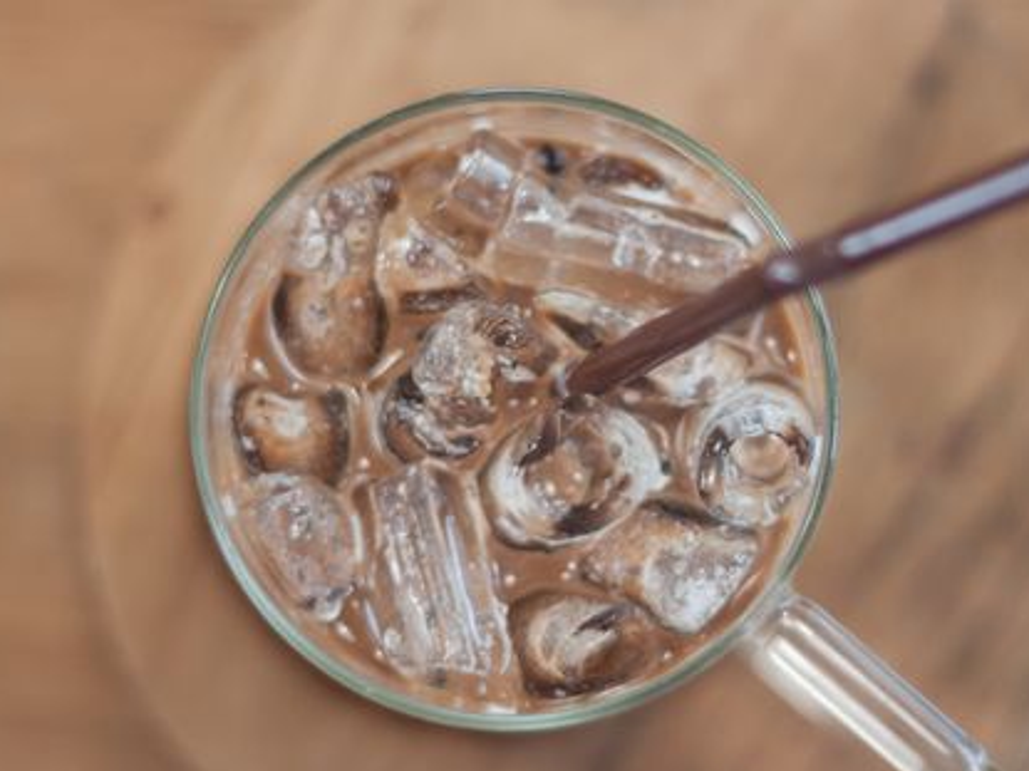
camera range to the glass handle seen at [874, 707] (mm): 316
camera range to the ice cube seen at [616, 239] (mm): 325
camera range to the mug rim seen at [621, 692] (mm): 321
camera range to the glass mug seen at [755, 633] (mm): 322
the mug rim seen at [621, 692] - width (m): 0.091
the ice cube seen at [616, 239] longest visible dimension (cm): 3.6
